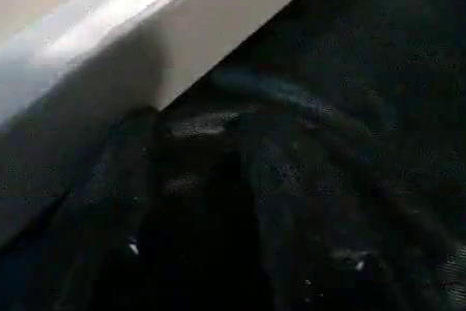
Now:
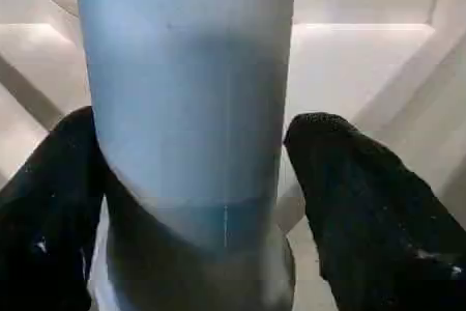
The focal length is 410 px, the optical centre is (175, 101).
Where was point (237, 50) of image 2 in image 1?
moved
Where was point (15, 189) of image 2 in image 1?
on the gripper
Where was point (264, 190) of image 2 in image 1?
on the gripper
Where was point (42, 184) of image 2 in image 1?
on the gripper
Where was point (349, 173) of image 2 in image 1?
on the gripper
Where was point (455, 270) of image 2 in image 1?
on the gripper
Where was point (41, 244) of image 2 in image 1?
on the gripper
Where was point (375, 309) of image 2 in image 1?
on the gripper
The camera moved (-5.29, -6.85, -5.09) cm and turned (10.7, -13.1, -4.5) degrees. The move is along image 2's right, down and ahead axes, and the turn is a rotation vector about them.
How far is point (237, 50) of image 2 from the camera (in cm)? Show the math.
Same point in image 1: it moved, so can't triangulate
Depth ≈ 7.3 cm
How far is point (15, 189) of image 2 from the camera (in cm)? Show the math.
Same point in image 1: it moves with the camera, so can't triangulate
Depth ≈ 7.1 cm
